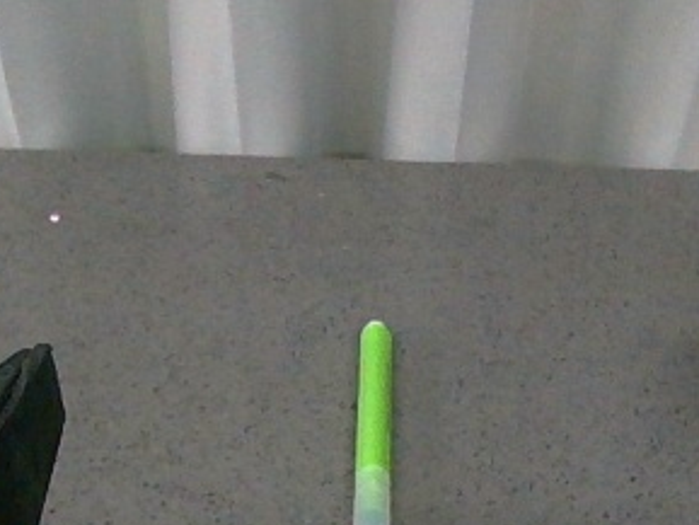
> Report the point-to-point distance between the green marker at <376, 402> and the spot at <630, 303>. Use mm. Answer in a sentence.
As the crow flies, the green marker at <376, 402> to the spot at <630, 303> is 174 mm.
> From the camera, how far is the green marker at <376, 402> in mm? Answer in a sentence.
The range from the camera to the green marker at <376, 402> is 465 mm.
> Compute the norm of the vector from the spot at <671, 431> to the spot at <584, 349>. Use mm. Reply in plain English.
Straight-line distance, the spot at <671, 431> to the spot at <584, 349>: 65 mm.
